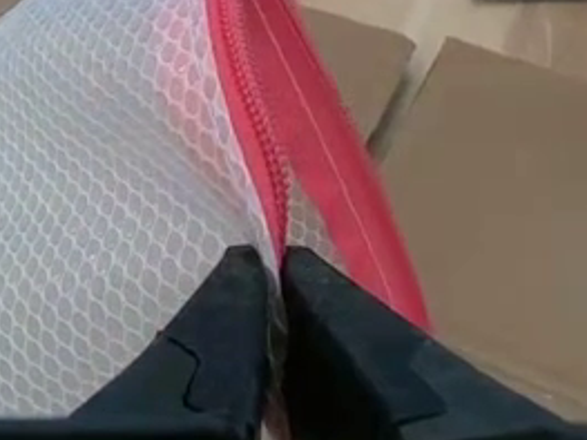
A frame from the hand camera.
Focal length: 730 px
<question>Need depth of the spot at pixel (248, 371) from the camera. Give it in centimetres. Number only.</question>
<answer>7.1</answer>
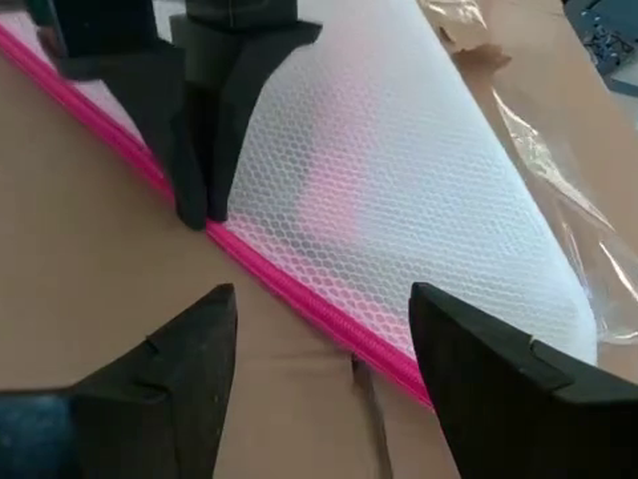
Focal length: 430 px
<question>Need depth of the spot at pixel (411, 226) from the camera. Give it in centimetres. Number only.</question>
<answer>21.2</answer>
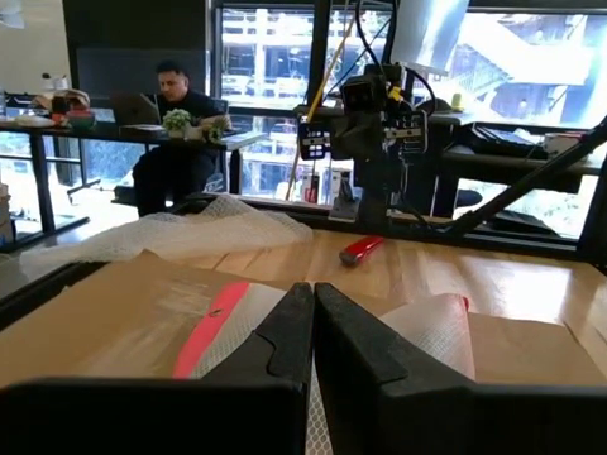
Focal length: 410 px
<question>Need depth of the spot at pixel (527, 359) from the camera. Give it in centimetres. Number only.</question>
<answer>40.1</answer>
